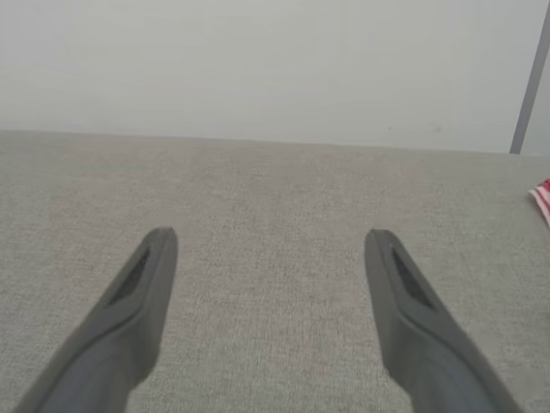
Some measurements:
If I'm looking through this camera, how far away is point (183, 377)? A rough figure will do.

The camera is 23 centimeters from point (183, 377).

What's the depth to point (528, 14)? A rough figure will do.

Somewhere near 58 centimeters.

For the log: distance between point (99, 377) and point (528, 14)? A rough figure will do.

About 67 centimeters.

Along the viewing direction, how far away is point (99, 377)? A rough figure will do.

Somewhere near 7 centimeters.

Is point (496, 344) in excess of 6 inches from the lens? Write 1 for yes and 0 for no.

1

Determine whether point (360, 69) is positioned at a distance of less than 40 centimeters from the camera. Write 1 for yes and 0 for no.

0

